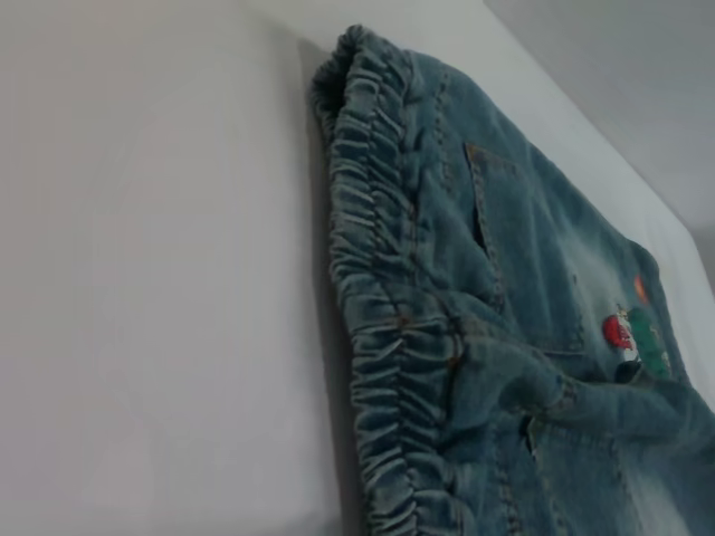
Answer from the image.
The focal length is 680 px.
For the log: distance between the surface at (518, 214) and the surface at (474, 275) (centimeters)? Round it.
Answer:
about 9 centimeters
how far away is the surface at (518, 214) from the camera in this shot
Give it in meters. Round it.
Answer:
about 0.38 meters
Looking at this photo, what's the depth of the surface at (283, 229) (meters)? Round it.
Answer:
about 0.24 meters
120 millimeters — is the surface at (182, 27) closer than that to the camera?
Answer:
no
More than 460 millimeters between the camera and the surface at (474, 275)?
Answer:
no
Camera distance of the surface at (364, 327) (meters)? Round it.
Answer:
about 0.23 meters
